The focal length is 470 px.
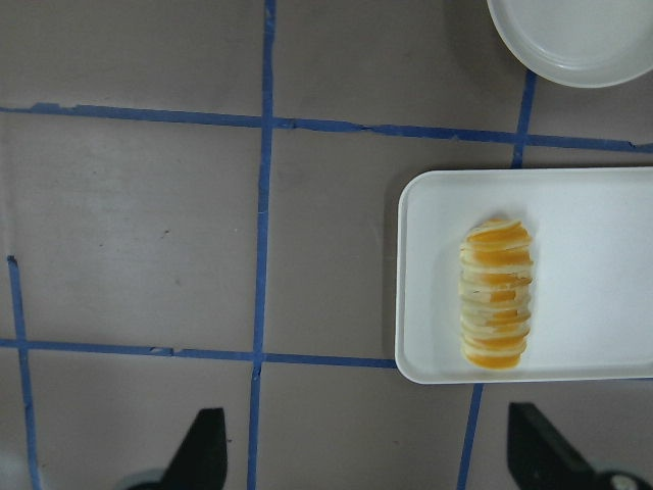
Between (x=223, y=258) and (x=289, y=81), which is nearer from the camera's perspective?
(x=289, y=81)

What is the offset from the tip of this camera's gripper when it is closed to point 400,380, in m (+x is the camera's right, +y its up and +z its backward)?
(0.065, -0.088, -0.350)

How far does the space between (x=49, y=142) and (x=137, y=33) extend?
13.1 cm

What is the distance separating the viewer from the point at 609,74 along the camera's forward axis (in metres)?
0.417

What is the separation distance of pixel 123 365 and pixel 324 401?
21.7 cm

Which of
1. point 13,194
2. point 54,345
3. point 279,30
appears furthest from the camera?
point 54,345

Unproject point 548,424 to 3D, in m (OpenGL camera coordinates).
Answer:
(0.060, -0.049, -0.130)

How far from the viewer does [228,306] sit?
1.596 ft

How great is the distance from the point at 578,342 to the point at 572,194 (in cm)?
15.9

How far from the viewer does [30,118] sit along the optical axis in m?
0.436

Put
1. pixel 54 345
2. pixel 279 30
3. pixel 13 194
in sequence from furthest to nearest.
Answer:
pixel 54 345
pixel 13 194
pixel 279 30

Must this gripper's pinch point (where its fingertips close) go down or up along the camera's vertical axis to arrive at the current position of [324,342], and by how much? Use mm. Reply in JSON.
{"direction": "down", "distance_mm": 45}

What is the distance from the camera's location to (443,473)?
1.770ft

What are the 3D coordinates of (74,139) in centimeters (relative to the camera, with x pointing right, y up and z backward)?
(-23.6, 9.8, -44.1)

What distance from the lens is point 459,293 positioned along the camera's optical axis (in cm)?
47.3

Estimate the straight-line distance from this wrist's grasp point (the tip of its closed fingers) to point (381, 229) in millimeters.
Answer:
319

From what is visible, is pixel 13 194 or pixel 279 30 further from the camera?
pixel 13 194

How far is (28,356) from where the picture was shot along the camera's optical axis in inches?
19.64

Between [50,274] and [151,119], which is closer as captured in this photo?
[151,119]

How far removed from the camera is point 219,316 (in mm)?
489

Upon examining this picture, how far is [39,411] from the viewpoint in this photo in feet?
1.692

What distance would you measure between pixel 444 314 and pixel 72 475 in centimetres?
45.4

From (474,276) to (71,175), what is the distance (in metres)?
0.392

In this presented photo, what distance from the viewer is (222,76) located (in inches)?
16.92

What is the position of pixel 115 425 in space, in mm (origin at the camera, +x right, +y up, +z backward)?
(-234, -198, -521)

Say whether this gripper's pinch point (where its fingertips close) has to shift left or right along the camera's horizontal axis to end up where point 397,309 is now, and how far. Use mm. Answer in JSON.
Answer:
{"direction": "right", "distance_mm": 58}

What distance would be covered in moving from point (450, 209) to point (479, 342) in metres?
0.131
